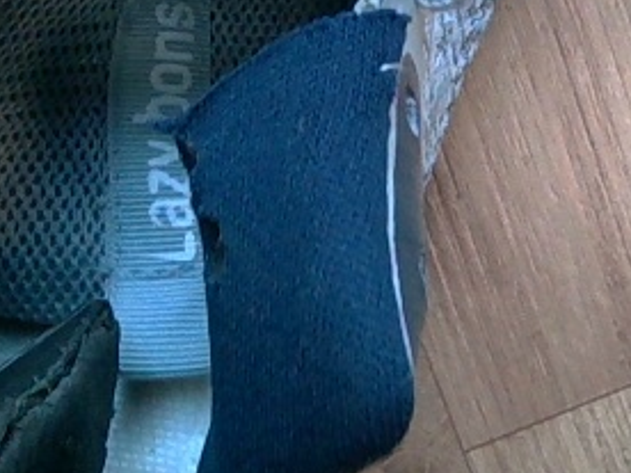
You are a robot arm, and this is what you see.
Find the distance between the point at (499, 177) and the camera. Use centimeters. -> 17.7 centimeters
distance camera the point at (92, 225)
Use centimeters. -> 12.8 centimeters
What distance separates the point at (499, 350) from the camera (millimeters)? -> 183 millimeters
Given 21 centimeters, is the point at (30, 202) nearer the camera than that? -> Yep
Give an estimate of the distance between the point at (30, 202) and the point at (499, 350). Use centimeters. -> 9.8 centimeters
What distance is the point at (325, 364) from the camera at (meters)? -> 0.068 meters
